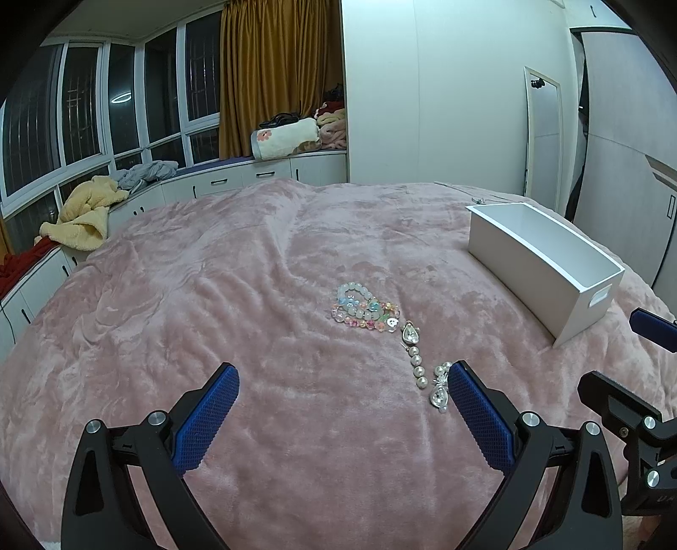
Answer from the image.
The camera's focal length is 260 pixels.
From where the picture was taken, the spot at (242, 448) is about 18.3 cm away.
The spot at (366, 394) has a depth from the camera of 23.0 cm.
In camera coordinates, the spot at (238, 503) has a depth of 14.2 cm.
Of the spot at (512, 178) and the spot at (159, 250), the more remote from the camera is the spot at (512, 178).
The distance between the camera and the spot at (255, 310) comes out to 31.7 cm.
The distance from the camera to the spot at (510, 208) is 45.2 cm.
